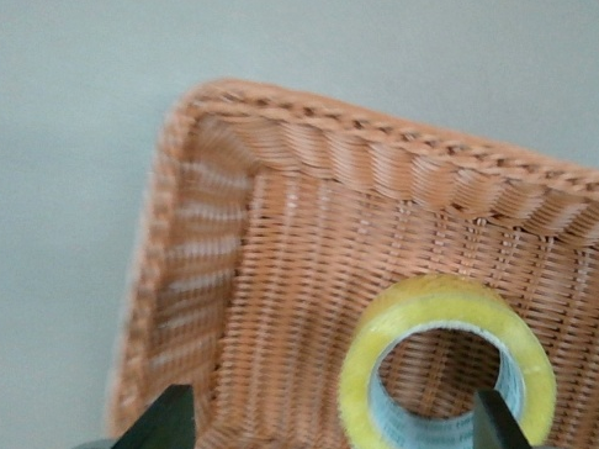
Q: How far forward of the tool tip is the basket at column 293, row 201, along the tool axis (mm)? Answer in a sentence.
A: Projected onto the approach axis, the distance from the fingertips to the basket comes to 137 mm.
Q: how far is the basket off the gripper centerline, left or right (mm)? Answer in a sentence.
A: Taken left-right from the claw, the basket is located 34 mm left.
Q: In the wrist-mounted camera's picture, how far above or below the tool's aim does the basket appear (mm)? Answer in a sentence.
A: The gripper's vertical error to the basket, expressed in its own frame, is 71 mm up.
